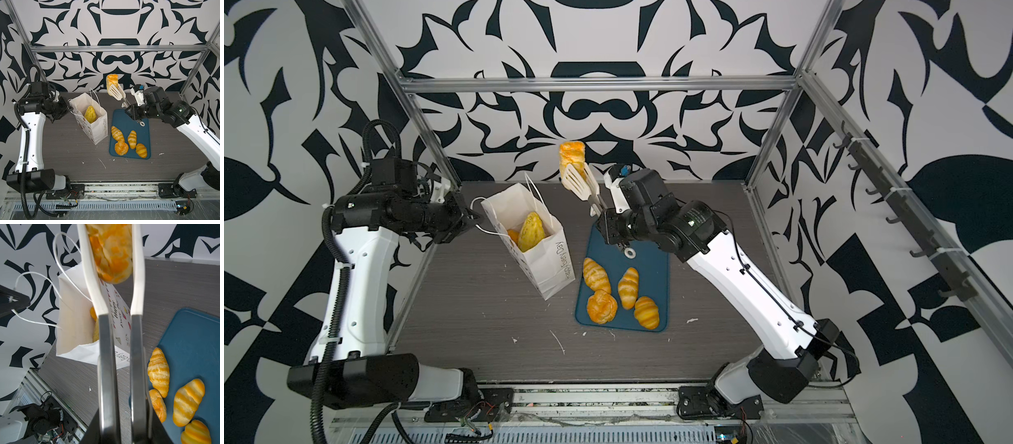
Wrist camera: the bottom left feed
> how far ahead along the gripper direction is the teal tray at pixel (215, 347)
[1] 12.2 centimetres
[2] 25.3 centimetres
[2] 25.3 centimetres
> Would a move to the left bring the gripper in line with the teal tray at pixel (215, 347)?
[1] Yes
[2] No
[2] No
